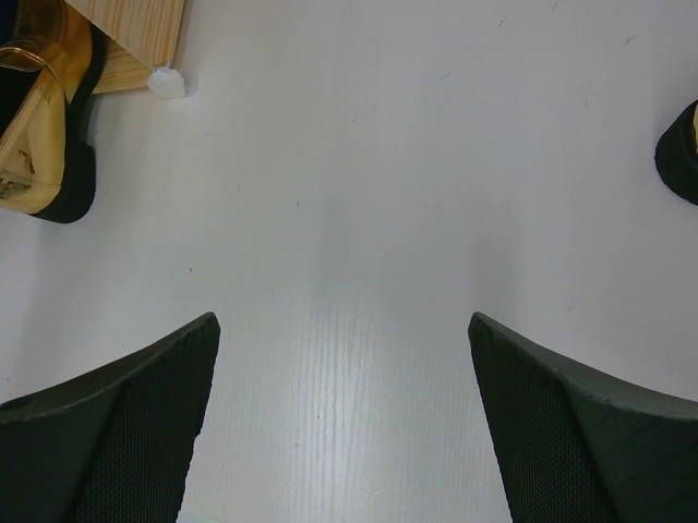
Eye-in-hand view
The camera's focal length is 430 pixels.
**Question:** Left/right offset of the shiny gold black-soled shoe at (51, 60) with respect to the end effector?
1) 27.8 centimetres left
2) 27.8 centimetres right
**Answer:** 1)

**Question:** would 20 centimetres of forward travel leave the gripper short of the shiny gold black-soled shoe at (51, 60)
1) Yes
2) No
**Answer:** 1)

